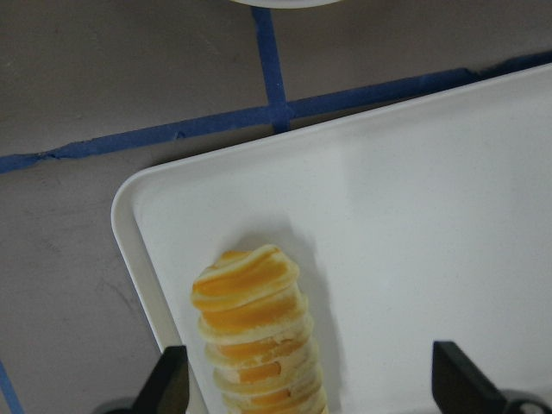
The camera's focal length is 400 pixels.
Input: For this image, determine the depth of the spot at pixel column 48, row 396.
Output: Close to 29.9 centimetres.
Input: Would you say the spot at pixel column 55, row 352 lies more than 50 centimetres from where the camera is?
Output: nope
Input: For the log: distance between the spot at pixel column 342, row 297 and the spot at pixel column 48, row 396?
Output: Approximately 23.3 centimetres.
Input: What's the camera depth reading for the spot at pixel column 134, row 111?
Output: 23.3 centimetres or so.
